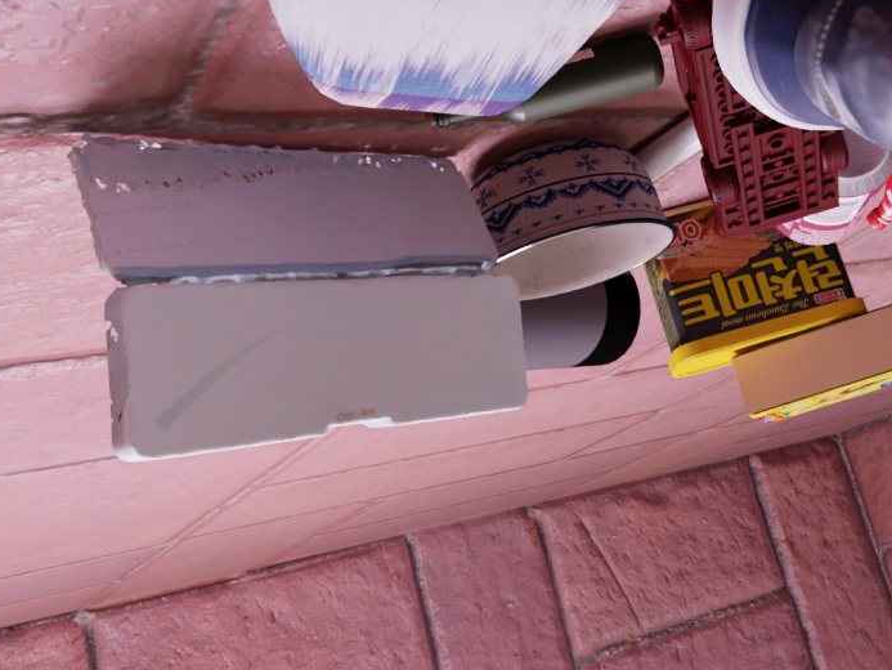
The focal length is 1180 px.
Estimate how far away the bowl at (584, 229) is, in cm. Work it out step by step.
Endpoints: (489, 233), (654, 185)
Physical span ≈ 9.2 cm
Span in the image = √((654 − 489)² + (233 − 185)²) = 172 px
Depth = focal length × physical span / span in the image = 1180 × 9.2 / 172 = 63.1 cm
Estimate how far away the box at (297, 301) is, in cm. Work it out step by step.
Endpoints: (105, 304), (521, 307)
Physical span ≈ 17.8 cm
Span in the image = √((521 − 105)² + (307 − 304)²) = 416 px
Depth = focal length × physical span / span in the image = 1180 × 17.8 / 416 = 50.5 cm
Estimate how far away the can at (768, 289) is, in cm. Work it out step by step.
Endpoints: (657, 308), (837, 247)
Physical span ≈ 12.9 cm
Span in the image = √((837 − 657)² + (308 − 247)²) = 190 px
Depth = focal length × physical span / span in the image = 1180 × 12.9 / 190 = 80.1 cm
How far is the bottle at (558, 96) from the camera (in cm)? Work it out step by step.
Endpoints: (434, 122), (662, 56)
Physical span ≈ 10.4 cm
Span in the image = √((662 − 434)² + (122 − 56)²) = 237 px
Depth = focal length × physical span / span in the image = 1180 × 10.4 / 237 = 51.8 cm
